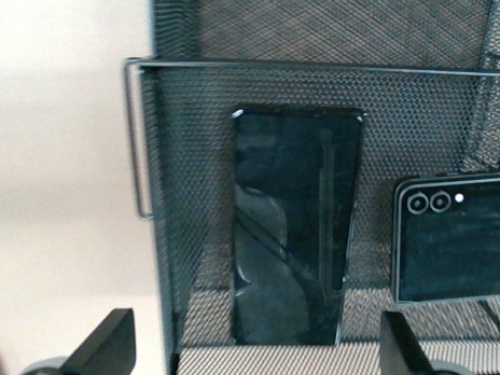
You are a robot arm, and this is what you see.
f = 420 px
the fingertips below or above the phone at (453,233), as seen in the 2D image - Below.
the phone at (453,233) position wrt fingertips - Right by 10.9 cm / up by 1.2 cm / forward by 8.4 cm.
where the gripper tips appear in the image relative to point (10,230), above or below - Below.
